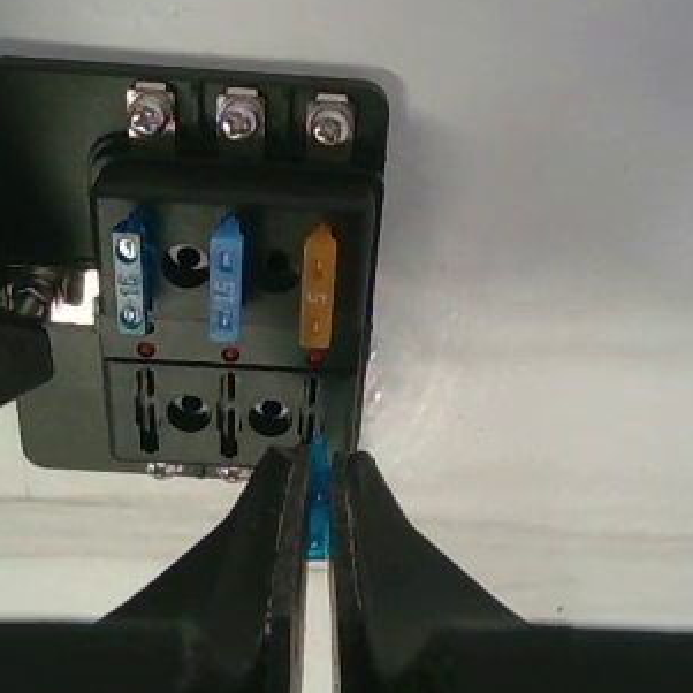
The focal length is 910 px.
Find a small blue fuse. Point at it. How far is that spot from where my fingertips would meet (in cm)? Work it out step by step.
Where the fingertips would meet: at (301, 468), depth ~ 14.9 cm
Small blue fuse: at (224, 265), depth ~ 14.6 cm
Forward = object depth - fingertip depth = 14.6 - 14.9 = -0.3 cm
Right of the fingertips ~ -1.2 cm
Down from the fingertips ~ -3.3 cm
Straight-line distance = sqrt(forward**2 + right**2 + down**2) = sqrt((-0.3)**2 + (-1.2)**2 + (-3.3)**2) = 3.5 cm
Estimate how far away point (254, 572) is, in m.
0.091
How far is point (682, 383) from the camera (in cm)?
19.1
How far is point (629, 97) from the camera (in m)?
0.160
